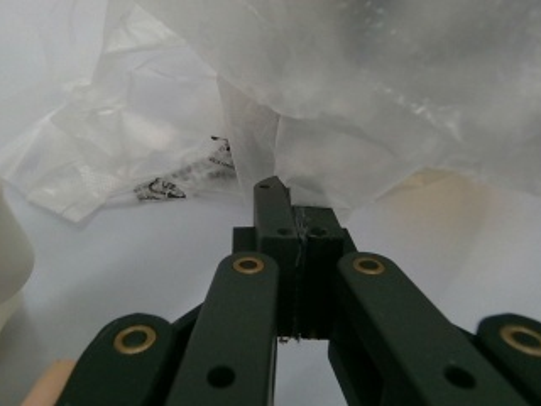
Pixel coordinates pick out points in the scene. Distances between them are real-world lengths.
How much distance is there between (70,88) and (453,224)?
0.199 metres

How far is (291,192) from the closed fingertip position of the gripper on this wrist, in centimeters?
1.0

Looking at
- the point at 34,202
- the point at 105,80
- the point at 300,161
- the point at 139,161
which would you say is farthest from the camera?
the point at 105,80

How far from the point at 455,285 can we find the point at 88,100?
0.618ft

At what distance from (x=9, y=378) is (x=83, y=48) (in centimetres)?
16.1

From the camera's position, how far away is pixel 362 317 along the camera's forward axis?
0.217 feet

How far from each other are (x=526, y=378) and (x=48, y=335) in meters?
0.126

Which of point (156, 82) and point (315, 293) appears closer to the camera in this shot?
point (315, 293)

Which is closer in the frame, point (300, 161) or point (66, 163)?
point (300, 161)

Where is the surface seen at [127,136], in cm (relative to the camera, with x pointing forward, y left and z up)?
(16.7, 6.7, 3.1)

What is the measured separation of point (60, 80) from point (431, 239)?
0.644 feet

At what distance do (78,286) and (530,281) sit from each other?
189mm

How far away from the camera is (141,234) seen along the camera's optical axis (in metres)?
0.142

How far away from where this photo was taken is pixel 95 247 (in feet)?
0.444

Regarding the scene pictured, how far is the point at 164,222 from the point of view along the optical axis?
0.485 feet

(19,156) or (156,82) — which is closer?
(19,156)

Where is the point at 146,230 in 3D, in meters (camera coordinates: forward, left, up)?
(0.144, 0.050, -0.011)

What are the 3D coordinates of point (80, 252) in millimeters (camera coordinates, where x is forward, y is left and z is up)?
(133, 71, -19)

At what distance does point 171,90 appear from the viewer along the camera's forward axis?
0.600 feet

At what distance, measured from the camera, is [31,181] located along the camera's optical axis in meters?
0.144

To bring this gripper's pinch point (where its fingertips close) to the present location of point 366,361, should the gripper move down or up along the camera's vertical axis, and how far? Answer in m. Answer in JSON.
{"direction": "down", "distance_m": 0.030}

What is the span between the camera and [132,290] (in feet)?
0.424

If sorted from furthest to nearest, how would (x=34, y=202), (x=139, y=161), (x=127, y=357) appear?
(x=139, y=161) → (x=34, y=202) → (x=127, y=357)

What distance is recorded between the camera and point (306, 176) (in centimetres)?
12.0

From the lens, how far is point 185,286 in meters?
0.134

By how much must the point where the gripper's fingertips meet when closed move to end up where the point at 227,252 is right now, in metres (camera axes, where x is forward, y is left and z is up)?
(0.033, 0.020, -0.018)

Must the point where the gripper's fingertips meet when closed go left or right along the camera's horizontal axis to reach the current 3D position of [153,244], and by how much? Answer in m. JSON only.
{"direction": "left", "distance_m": 0.049}
